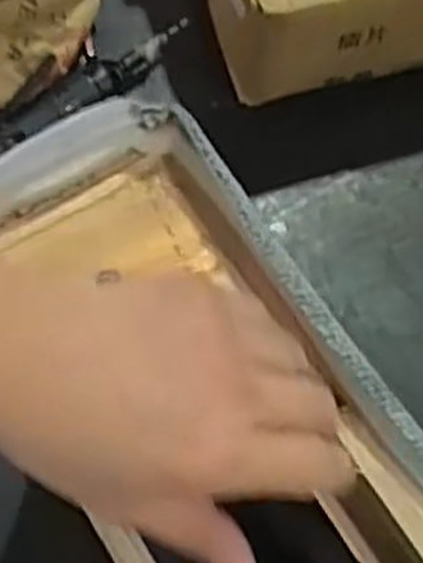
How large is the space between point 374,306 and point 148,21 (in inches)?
15.15

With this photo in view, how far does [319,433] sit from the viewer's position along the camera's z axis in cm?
33.9

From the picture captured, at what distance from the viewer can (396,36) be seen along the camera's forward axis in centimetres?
84.5

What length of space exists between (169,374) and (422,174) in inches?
26.90

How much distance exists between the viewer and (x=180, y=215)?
0.408m

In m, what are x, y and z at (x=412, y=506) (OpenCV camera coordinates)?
(0.079, 0.089, 0.368)

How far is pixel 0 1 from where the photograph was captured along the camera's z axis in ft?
2.890

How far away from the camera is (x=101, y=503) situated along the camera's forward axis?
32.5 centimetres

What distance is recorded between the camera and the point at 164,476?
0.310 metres

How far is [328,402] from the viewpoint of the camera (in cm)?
34.8

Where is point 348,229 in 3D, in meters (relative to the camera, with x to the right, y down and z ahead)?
(0.136, -0.052, 0.923)

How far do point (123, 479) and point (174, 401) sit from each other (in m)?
0.035

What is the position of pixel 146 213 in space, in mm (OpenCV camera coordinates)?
(-30, -31, 411)

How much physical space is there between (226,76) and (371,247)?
0.232 metres

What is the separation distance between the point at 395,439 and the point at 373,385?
0.88 inches

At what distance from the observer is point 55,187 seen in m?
0.404

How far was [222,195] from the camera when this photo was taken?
389 millimetres
